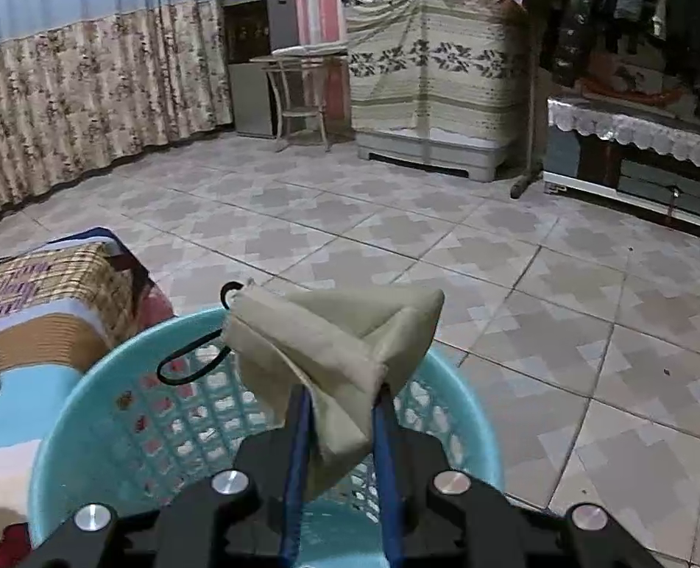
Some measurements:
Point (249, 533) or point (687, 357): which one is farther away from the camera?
I'd go with point (687, 357).

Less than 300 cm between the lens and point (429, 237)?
Yep.

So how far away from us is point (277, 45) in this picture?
Point (277, 45) sits about 249.7 cm away.

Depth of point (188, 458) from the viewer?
Looks like 32.4 cm.

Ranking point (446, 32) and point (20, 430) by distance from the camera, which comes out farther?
It's point (446, 32).

